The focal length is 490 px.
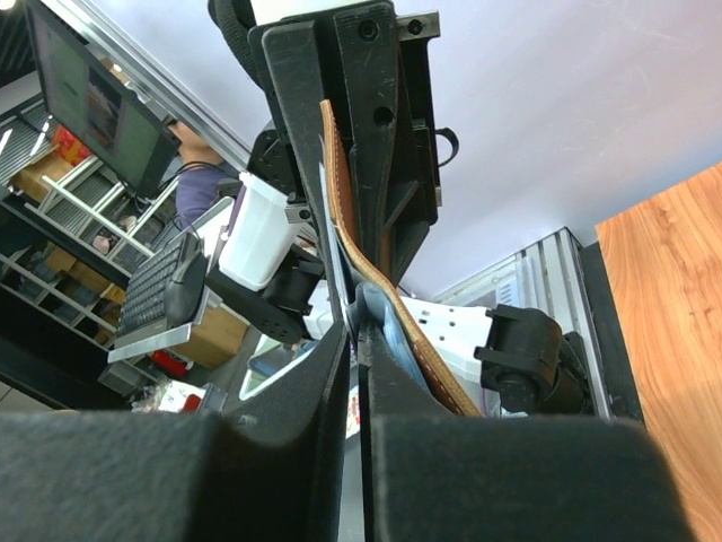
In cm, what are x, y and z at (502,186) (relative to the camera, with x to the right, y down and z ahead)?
(20.9, -12.4, 70.7)

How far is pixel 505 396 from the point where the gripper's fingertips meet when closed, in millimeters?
360

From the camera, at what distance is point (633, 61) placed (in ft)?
1.847

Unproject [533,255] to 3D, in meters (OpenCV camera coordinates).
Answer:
(0.269, -0.024, 0.749)

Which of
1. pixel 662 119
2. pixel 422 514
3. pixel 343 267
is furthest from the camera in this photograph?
pixel 662 119

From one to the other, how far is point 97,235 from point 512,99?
167.60 inches

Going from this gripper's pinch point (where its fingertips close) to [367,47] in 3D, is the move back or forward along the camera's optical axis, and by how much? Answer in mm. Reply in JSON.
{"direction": "forward", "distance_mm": 33}

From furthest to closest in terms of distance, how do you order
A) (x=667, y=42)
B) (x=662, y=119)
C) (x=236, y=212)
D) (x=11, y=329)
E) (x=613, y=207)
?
(x=11, y=329)
(x=613, y=207)
(x=662, y=119)
(x=667, y=42)
(x=236, y=212)

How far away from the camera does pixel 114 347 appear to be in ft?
2.787

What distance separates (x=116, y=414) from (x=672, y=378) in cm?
54.5

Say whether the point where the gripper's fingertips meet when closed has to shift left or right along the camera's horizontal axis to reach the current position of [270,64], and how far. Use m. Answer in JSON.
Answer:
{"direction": "left", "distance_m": 0.034}

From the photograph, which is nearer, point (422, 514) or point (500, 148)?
point (422, 514)

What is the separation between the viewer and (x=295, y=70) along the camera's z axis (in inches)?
7.41

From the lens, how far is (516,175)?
2.262 ft

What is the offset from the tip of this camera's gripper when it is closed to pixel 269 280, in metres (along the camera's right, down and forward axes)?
(-0.097, -0.008, 0.374)

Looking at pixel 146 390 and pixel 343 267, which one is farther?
pixel 146 390

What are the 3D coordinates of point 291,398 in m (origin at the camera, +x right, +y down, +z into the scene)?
(-0.012, 0.023, 0.087)

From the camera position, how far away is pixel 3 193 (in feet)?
13.055

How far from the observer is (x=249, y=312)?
0.525 m

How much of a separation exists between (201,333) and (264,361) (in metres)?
3.111

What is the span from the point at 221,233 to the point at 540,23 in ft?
1.504

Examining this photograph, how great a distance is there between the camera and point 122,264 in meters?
4.200

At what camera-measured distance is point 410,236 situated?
8.87 inches

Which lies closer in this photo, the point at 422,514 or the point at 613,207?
the point at 422,514

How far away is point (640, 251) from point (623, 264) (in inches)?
1.02

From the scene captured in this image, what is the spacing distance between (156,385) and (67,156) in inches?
80.23

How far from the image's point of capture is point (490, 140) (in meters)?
0.663
